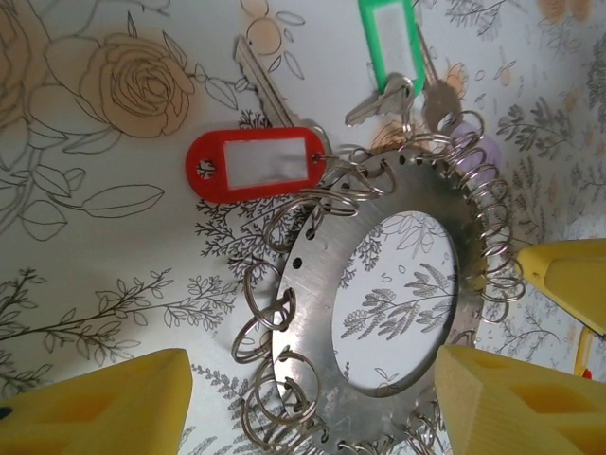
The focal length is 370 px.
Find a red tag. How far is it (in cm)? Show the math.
Position in the image: (251, 164)
Edges: (253, 129), (257, 197)
Span in the image = √((257 − 253)² + (197 − 129)²) = 68 px
True span ≈ 2.1 cm
Depth = focal length × true span / span in the image = 370 × 2.1 / 68 = 11.4 cm
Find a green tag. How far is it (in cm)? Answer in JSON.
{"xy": [389, 38], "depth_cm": 14.7}
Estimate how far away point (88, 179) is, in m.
0.094
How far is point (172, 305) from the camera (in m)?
0.111
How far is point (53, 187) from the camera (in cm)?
9.0
